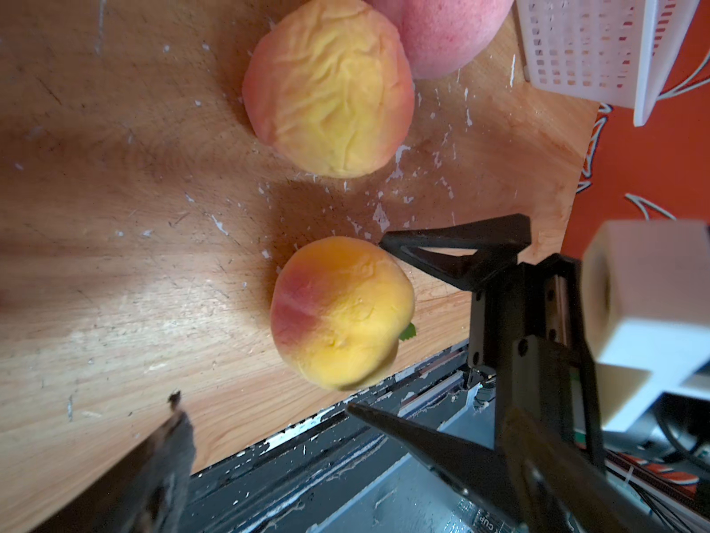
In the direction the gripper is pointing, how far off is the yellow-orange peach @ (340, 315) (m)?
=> approximately 0.048 m
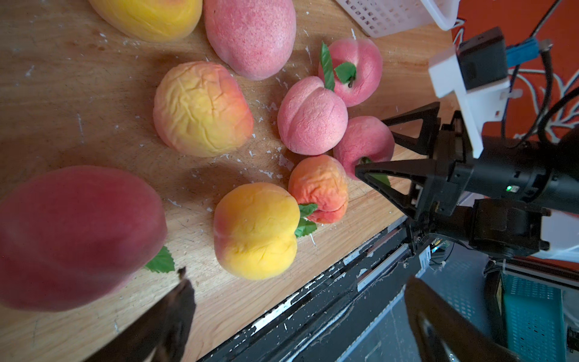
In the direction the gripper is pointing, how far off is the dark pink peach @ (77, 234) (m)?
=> approximately 0.014 m
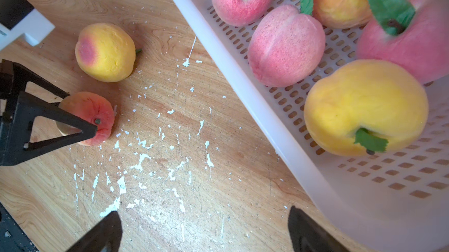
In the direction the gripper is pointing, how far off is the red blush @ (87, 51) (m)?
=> approximately 0.180 m
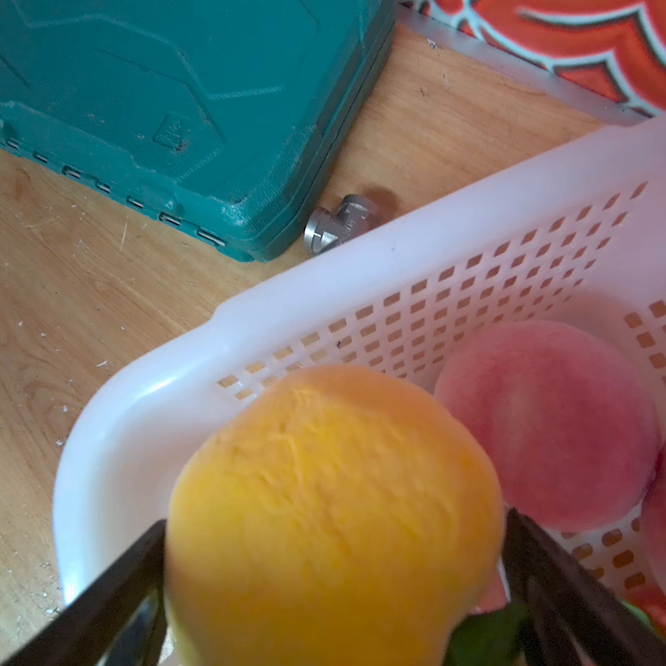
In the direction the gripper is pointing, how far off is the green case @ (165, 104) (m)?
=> approximately 0.166 m
